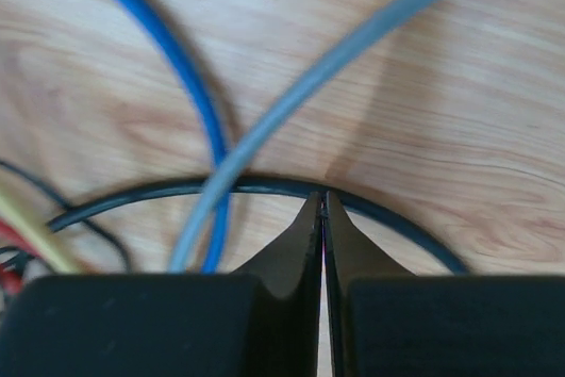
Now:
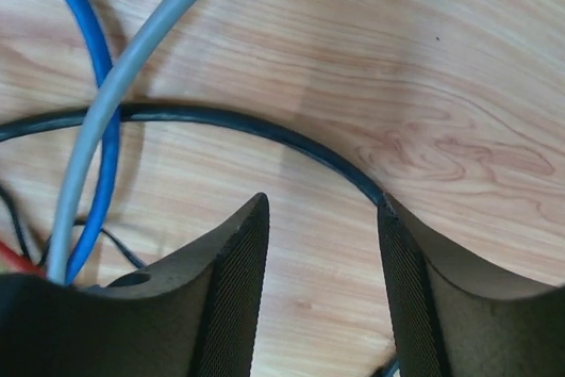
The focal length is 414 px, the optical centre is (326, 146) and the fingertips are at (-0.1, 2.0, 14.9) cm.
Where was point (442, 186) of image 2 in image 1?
[534, 266]
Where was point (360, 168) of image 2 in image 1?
[444, 244]
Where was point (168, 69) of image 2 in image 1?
[267, 151]
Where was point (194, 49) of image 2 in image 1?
[290, 134]
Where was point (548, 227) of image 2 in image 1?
out of view
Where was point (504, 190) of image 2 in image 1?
out of view
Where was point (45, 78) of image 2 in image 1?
[159, 155]
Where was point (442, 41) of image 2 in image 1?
[539, 129]
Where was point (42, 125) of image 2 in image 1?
[155, 192]
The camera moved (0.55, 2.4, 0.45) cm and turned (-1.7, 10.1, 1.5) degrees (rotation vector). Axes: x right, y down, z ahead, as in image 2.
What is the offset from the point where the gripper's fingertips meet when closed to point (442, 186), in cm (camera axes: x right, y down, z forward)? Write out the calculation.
In image 1: (534, 266)
Lens distortion: small
Without the rotation = (534, 266) rotated by (1.7, -10.1, -1.5) degrees = (451, 241)
Shift in y = 241 - 186 = 55 px
Pixels from centre = 241 - 146 = 95 px
Depth = (focal length * move down - pixels from centre * move ahead) / shift = (414 * 2.4 - 95 * 0.45) / 55 = (993.6 - 42.75) / 55 = 950.85 / 55 = 17.3 cm
Right of the camera = (x - centre x) * depth / focal length = (442 - 326) * 17.3 / 414 = 4.8 cm
Down from the camera = (y - centre y) * depth / focal length = (186 - 146) * 17.3 / 414 = 1.7 cm
From the fingertips = (right, down, depth) - fingertips = (4.8, 1.7, 17.3) - (-0.1, 2.0, 14.9) = (4.9, -0.3, 2.4) cm
Would closing now pinch that exact spot? no
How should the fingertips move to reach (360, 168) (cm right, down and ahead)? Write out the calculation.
In image 1: (444, 244)
Lens distortion: small
Without the rotation = (444, 244) rotated by (1.7, -10.1, -1.5) degrees = (370, 226)
Shift in y = 226 - 168 = 58 px
Pixels from centre = 226 - 146 = 80 px
Depth = (focal length * move down - pixels from centre * move ahead) / shift = (414 * 2.4 - 80 * 0.45) / 58 = (993.6 - 36) / 58 = 957.6 / 58 = 16.5 cm
Right of the camera = (x - centre x) * depth / focal length = (360 - 326) * 16.5 / 414 = 1.4 cm
Down from the camera = (y - centre y) * depth / focal length = (168 - 146) * 16.5 / 414 = 0.9 cm
From the fingertips = (right, down, depth) - fingertips = (1.4, 0.9, 16.5) - (-0.1, 2.0, 14.9) = (1.5, -1.1, 1.6) cm
Would closing now pinch that exact spot? no
